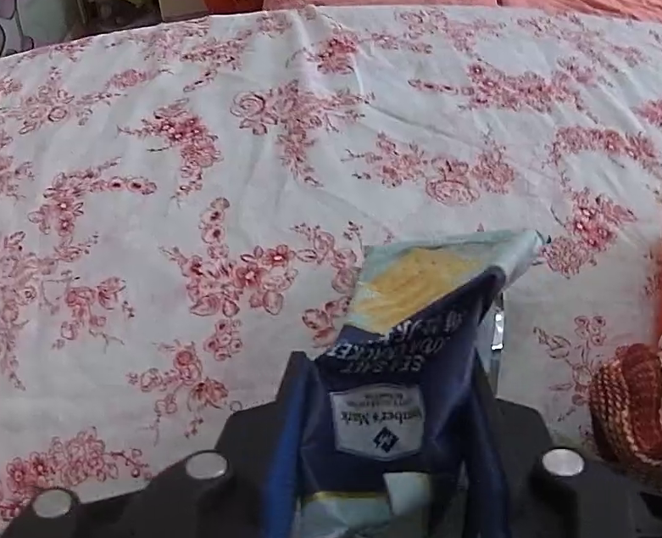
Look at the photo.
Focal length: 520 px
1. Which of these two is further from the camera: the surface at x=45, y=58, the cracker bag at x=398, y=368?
It's the surface at x=45, y=58.
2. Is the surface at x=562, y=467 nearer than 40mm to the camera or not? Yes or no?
no
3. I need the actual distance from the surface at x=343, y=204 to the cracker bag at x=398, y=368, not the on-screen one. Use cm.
They're about 10.3cm apart.
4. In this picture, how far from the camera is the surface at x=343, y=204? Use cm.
Somewhere near 20.0cm.
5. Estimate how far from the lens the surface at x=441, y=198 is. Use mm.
Estimated at 201mm.
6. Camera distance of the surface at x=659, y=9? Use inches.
I'd estimate 36.7in.
